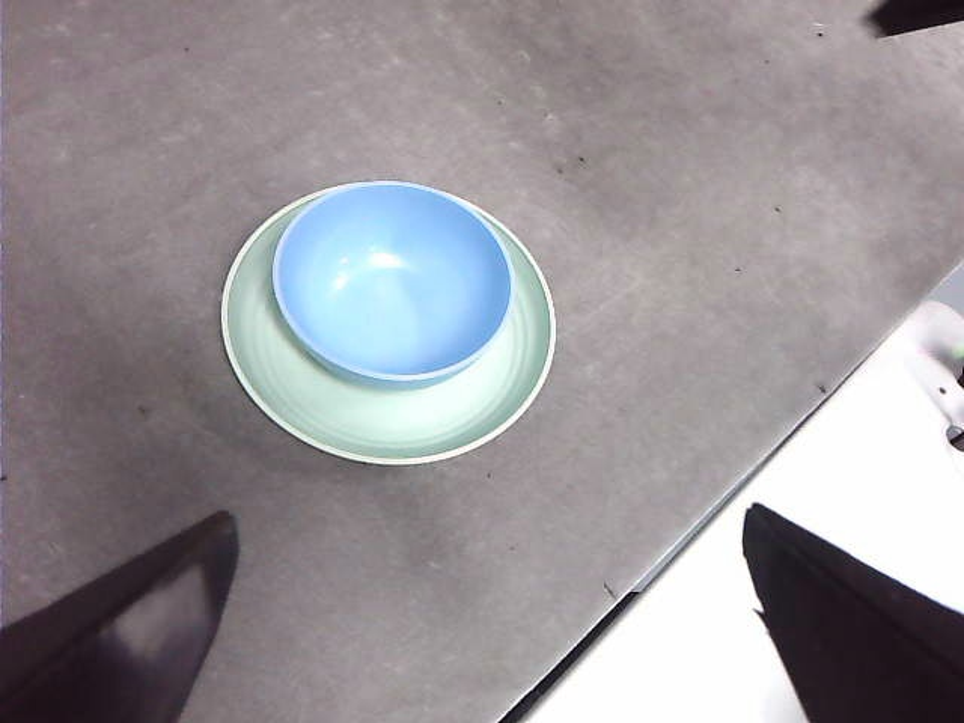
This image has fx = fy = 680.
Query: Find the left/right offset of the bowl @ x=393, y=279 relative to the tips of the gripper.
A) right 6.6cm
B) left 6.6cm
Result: B
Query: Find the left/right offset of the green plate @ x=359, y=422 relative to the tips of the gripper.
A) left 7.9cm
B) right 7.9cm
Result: A
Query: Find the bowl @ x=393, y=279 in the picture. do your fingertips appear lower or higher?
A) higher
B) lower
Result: B
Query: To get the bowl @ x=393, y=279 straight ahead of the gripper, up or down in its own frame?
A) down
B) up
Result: A
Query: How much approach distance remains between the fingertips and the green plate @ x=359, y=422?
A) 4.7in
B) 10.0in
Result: B
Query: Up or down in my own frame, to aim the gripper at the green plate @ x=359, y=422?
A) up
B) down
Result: B
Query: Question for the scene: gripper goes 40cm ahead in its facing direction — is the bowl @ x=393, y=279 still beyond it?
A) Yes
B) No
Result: B
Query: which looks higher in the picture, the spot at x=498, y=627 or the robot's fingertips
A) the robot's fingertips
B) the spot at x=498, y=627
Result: A
